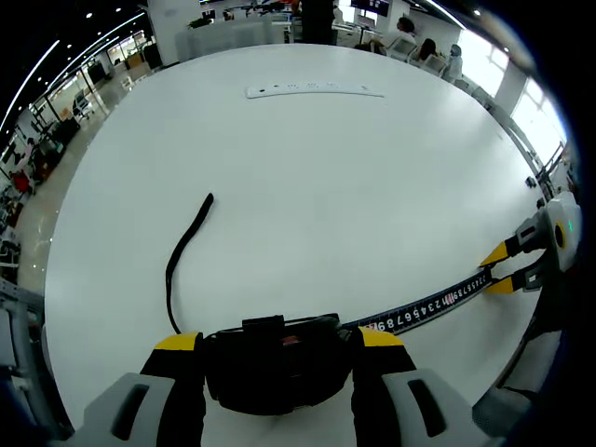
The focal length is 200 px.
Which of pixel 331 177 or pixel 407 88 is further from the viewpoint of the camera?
pixel 407 88

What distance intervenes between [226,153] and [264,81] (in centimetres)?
25.0

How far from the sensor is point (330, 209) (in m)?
0.195

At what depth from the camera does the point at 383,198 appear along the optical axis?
201 mm

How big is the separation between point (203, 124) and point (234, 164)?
0.125 meters

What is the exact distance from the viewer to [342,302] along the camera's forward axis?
0.159m

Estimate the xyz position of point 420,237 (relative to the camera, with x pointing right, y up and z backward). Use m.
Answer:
(0.150, -0.001, -0.182)

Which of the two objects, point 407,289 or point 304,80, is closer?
point 407,289

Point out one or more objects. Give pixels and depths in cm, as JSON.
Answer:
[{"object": "tape measure", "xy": [272, 365], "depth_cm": 7.0}, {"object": "thin black strap", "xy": [195, 226], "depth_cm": 18.5}]

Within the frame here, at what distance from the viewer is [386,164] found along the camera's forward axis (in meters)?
0.223

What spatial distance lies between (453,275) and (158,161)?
0.416 meters

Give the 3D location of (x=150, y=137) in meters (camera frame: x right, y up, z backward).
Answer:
(-0.244, 0.180, -0.263)

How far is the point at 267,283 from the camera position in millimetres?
166

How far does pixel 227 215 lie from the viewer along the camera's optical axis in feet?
0.634

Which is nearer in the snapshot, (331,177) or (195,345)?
(195,345)

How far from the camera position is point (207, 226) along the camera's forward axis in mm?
189

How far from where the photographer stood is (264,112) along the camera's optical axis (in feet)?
0.882

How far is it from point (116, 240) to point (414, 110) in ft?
1.958
